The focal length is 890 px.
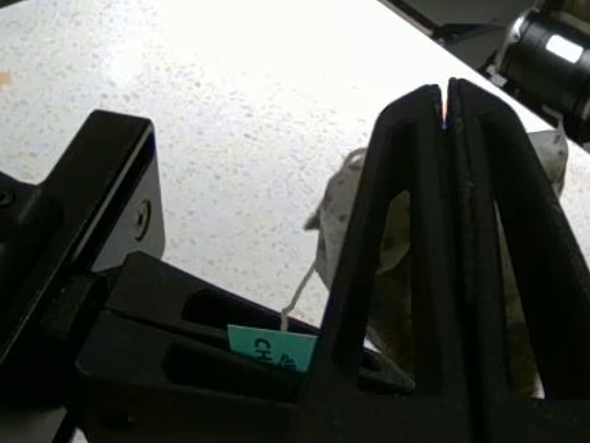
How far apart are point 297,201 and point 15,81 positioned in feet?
0.626

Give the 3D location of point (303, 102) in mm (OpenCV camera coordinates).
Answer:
(6, -79, 581)

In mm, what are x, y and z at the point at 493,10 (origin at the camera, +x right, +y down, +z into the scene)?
(440, -471, 1920)

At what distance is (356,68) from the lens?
0.617 meters

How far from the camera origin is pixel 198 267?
1.561 feet

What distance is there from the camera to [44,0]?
616 mm

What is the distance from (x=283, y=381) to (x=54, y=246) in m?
0.058

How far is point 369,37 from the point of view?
25.46 inches

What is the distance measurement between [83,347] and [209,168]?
33.9 centimetres

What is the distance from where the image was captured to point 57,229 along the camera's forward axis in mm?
202

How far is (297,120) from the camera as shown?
22.41 inches

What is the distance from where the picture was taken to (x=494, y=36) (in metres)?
1.749

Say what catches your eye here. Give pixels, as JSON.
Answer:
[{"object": "pale tea bag", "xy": [341, 209]}]

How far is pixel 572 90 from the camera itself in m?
1.375
